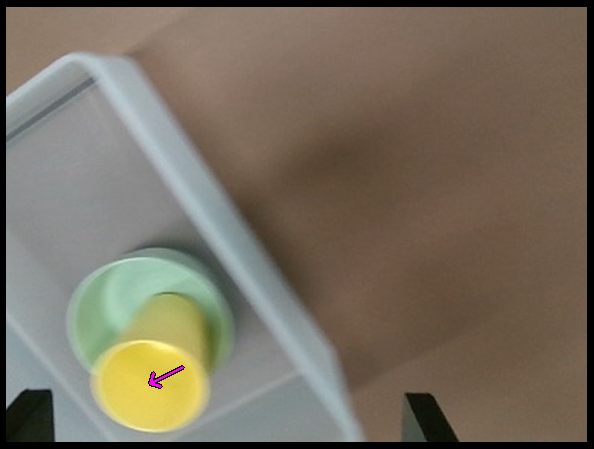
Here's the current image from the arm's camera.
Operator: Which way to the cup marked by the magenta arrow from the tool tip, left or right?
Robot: left
